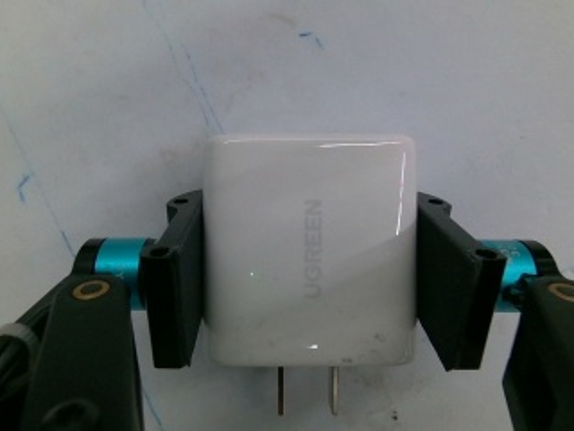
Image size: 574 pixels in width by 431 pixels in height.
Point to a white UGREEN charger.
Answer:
[305,252]

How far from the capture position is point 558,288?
7.0 centimetres

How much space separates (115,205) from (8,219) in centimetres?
3.2

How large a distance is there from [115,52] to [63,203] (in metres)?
0.047

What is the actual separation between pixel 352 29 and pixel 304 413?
0.110 meters

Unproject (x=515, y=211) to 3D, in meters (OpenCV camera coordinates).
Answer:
(0.064, -0.001, 0.112)

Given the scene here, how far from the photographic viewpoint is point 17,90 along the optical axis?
0.111 m

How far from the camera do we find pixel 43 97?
0.363 feet

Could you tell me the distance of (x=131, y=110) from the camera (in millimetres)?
111

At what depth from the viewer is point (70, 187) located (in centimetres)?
11.0

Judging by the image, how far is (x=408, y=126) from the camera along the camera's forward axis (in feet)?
0.368

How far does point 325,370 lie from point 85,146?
94mm

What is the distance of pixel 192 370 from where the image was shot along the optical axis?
0.109 meters

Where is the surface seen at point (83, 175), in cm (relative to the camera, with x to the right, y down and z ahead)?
(-5.9, -1.2, 11.0)

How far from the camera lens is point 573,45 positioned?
114mm
